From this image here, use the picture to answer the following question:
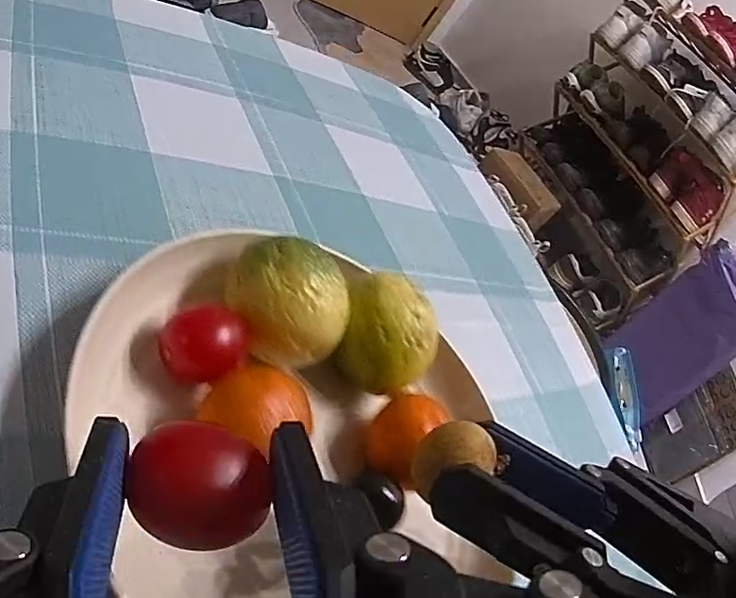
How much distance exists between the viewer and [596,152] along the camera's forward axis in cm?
175.9

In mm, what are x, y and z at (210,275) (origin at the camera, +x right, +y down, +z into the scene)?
(-63, -9, 227)

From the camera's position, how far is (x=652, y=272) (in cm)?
155.9

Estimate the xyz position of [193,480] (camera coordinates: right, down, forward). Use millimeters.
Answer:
(-33, 37, 108)

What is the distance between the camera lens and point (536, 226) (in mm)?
1671

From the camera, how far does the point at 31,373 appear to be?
16.8 centimetres

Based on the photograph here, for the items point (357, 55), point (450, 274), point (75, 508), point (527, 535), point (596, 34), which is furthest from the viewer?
point (357, 55)

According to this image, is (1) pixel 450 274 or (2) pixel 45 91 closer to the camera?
(2) pixel 45 91

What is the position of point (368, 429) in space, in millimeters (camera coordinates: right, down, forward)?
(1, 51, 227)

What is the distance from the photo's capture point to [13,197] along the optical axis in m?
0.203

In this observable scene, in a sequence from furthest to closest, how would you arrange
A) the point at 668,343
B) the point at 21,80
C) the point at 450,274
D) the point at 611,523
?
1. the point at 668,343
2. the point at 450,274
3. the point at 21,80
4. the point at 611,523

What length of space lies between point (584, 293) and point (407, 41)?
147.1 cm

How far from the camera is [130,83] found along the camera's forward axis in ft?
0.984

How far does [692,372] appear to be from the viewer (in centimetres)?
140.6

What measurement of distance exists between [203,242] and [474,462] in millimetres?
130

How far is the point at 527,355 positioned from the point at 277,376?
0.822 feet

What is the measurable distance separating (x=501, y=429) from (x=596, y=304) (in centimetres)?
159.7

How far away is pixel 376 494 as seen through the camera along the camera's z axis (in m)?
0.203

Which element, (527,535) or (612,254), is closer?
(527,535)

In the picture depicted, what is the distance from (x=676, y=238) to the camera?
1545mm

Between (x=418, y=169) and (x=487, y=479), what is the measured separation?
0.345m

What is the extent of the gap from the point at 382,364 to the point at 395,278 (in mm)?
37

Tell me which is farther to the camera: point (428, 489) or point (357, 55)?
point (357, 55)
